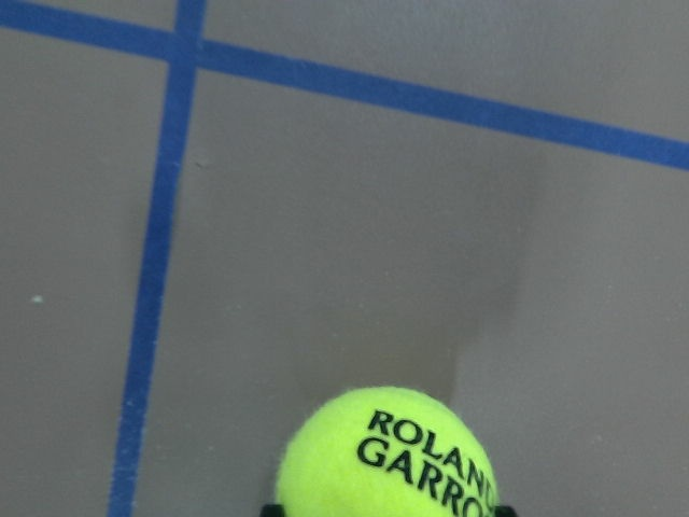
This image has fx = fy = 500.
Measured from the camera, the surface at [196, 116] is 18.1 cm away.
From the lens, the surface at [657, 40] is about 18.2 cm away.
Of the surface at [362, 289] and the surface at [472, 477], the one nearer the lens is the surface at [472, 477].
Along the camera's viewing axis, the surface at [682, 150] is 18.9 cm out.
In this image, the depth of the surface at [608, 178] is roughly 19.0 cm.
